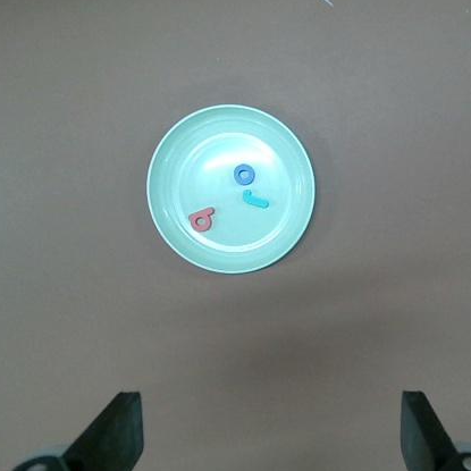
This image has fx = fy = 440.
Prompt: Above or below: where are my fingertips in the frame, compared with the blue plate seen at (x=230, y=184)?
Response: In the frame, the fingertips are below the blue plate seen at (x=230, y=184).

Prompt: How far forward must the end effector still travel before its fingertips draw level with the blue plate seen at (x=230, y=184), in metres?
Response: Roughly 0.38 m.

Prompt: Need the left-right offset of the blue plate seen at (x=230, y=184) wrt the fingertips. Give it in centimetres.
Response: For the blue plate seen at (x=230, y=184): 8 cm to the left.

